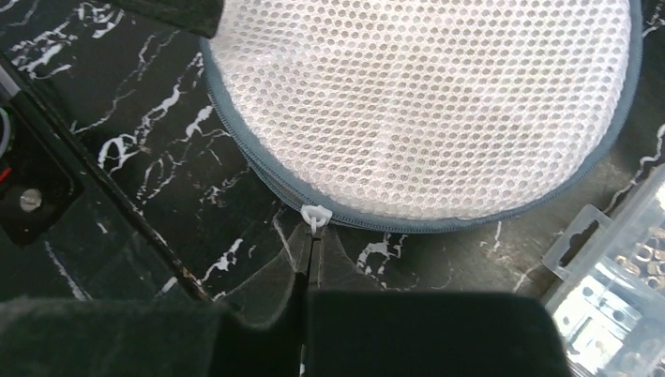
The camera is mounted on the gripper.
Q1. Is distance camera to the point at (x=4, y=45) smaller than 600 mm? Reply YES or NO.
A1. YES.

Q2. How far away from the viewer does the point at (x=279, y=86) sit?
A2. 147 mm.

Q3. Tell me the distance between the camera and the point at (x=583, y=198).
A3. 251 mm.

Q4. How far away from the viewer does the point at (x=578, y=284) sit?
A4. 209 mm.

